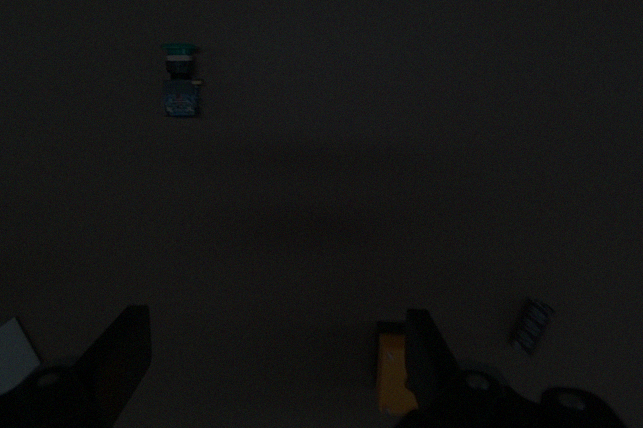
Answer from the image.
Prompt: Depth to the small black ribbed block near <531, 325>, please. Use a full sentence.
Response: The distance between the camera and the small black ribbed block near <531, 325> comes out to 50.8 centimetres.

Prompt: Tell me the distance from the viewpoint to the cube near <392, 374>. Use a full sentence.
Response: Relative to the camera, the cube near <392, 374> sits at a depth of 47.7 centimetres.

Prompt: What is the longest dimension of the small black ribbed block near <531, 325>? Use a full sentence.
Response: The longest visible dimension of the small black ribbed block near <531, 325> is 6.6 centimetres.

